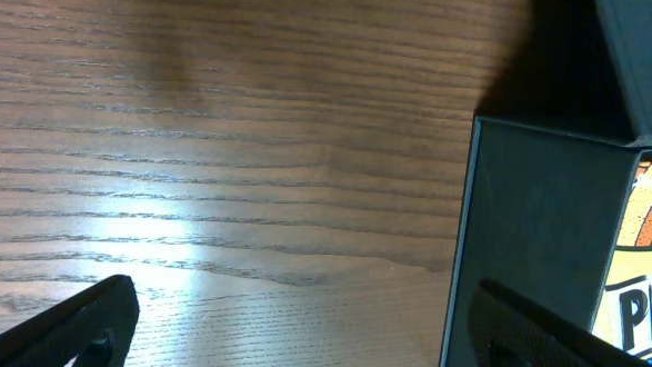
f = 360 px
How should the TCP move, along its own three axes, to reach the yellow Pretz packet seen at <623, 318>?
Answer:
13.4 cm right, then 4.8 cm down, then 3.4 cm forward
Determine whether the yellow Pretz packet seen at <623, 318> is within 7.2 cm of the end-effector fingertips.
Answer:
No
